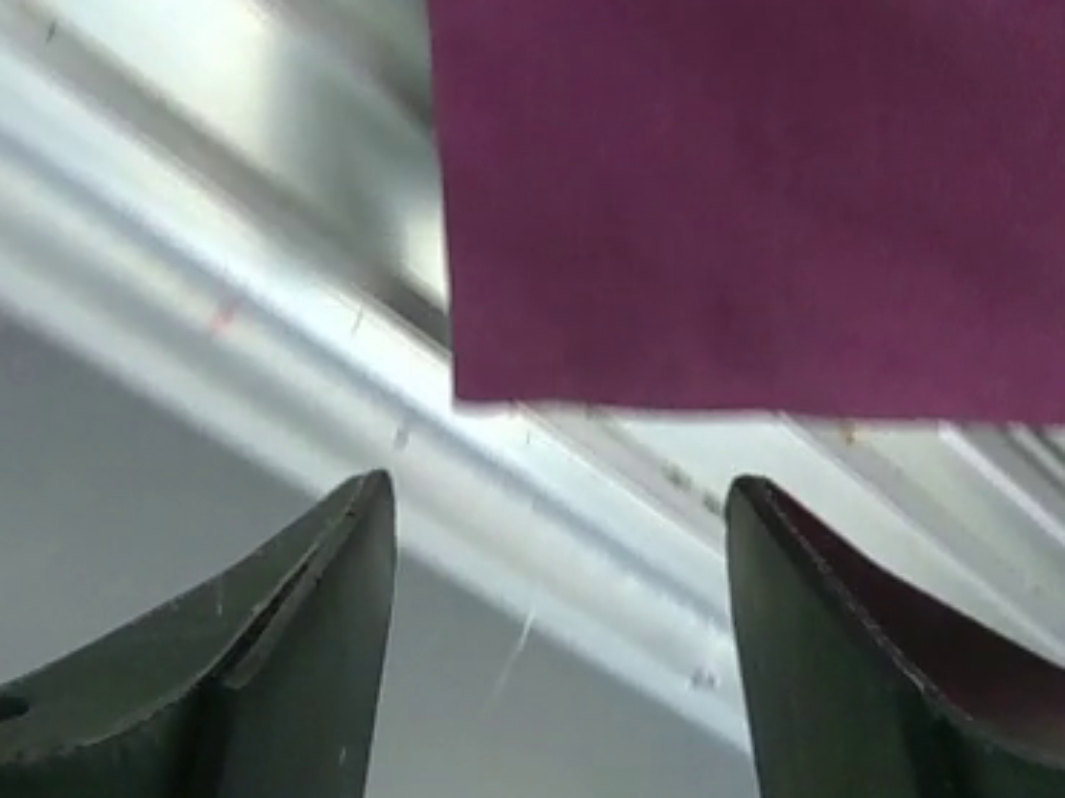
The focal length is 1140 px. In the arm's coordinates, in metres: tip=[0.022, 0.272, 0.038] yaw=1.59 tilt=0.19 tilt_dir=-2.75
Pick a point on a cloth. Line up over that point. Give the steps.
Cloth: pixel (939, 41)
Spot straight below the gripper: (575, 359)
Gap right in the image: about 0.044 m
Gap up in the image: about 0.052 m
Image right, in the arm's axes = (cos(yaw), sin(yaw)) = (cos(1.59), sin(1.59)) = (-0.019, 1.000)
Image up, in the arm's axes = (-sin(yaw), cos(yaw)) = (-1.000, -0.019)
Move = gap right * image right + gap up * image up = 0.044 * (-0.019, 1.000) + 0.052 * (-1.000, -0.019) = (-0.053, 0.043) m
Goal = tip + move = (0.022, 0.272) + (-0.053, 0.043) = (-0.031, 0.315) m
Length of the move = sqrt((-0.053)^2 + 0.043^2) = 0.068 m
Already lined up (within 0.02 m)? 0.068 >= 0.02, so no
